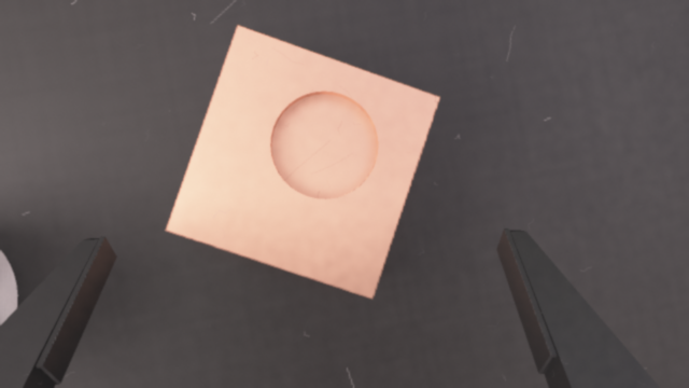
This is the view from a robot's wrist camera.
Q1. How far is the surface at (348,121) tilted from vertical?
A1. Approx. 90°

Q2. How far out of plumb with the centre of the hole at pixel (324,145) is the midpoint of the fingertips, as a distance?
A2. Approx. 3 centimetres

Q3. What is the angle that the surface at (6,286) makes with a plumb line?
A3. Approx. 3°

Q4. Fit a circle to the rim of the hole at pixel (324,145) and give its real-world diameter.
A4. Approx. 4 centimetres

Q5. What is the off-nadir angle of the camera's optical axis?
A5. Approx. 3°

